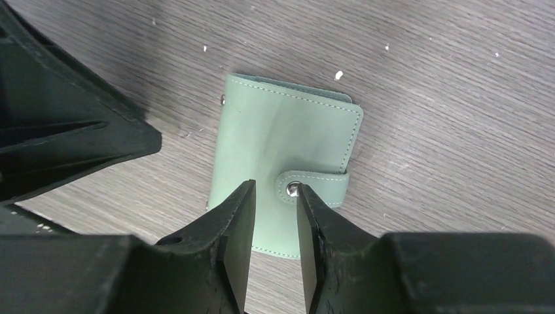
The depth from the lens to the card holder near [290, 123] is six inches.
